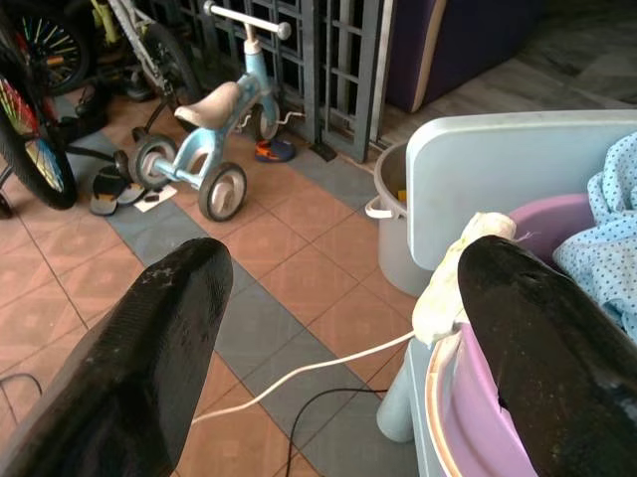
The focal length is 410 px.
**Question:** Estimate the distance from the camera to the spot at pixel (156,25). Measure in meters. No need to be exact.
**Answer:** around 1.3m

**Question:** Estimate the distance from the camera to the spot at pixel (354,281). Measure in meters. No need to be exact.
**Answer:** around 1.1m

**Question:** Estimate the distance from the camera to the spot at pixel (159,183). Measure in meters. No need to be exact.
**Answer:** around 1.3m

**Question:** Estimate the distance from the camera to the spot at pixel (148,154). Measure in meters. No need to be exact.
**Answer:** around 1.2m

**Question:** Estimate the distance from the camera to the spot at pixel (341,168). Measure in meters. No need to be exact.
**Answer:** around 1.4m

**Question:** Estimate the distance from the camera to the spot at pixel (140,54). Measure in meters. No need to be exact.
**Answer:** around 1.4m

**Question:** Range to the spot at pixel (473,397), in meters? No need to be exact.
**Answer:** around 0.3m

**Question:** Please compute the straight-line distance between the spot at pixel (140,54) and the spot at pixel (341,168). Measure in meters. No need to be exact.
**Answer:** around 0.8m

